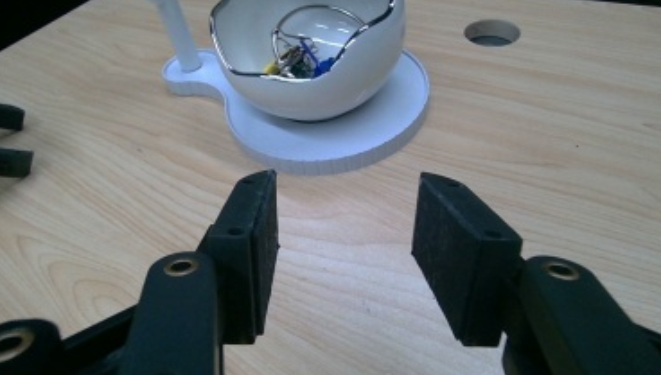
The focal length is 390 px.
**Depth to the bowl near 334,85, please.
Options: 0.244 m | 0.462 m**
0.244 m

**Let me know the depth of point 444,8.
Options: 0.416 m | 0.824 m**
0.416 m

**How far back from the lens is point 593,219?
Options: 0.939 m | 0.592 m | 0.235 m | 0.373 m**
0.235 m

